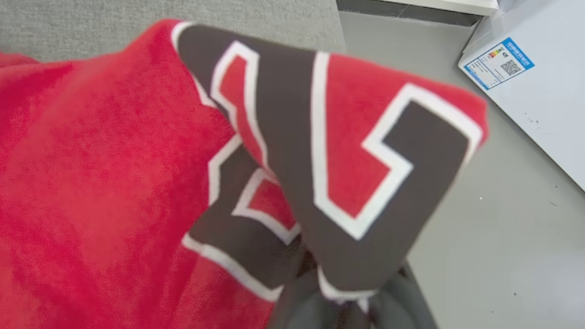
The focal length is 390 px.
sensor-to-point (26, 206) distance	15.3 cm
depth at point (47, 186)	15.3 cm
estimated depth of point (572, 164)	76.2 cm
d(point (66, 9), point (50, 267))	10.9 cm
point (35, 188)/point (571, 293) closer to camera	Point (35, 188)
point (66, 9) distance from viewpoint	17.9 cm
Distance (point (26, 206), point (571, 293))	91.7 cm
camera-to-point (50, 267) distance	15.6 cm
